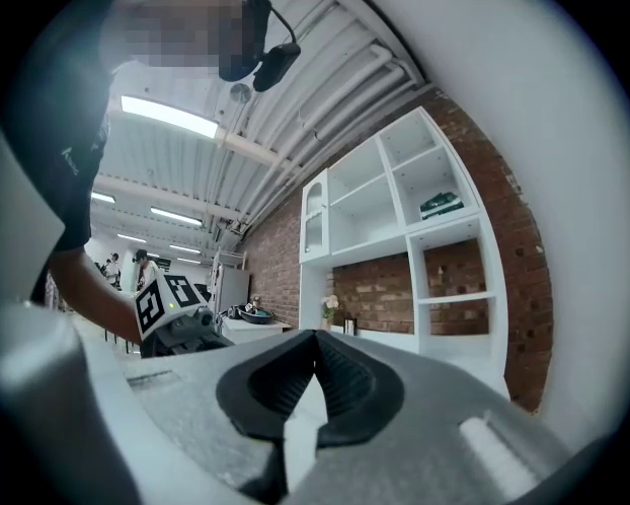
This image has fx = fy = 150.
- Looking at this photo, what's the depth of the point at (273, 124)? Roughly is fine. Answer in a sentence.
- The z-distance from the camera to the point at (273, 124) is 62in.
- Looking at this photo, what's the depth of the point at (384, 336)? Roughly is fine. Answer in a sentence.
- The z-distance from the camera to the point at (384, 336) is 30in.
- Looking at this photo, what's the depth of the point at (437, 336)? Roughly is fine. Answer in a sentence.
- The z-distance from the camera to the point at (437, 336) is 22in.
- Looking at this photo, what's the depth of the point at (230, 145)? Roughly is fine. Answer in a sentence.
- The z-distance from the camera to the point at (230, 145) is 62in.
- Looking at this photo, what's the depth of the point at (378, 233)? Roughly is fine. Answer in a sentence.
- The z-distance from the camera to the point at (378, 233) is 37in.
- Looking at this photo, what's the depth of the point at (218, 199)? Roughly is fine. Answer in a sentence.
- The z-distance from the camera to the point at (218, 199) is 120in.
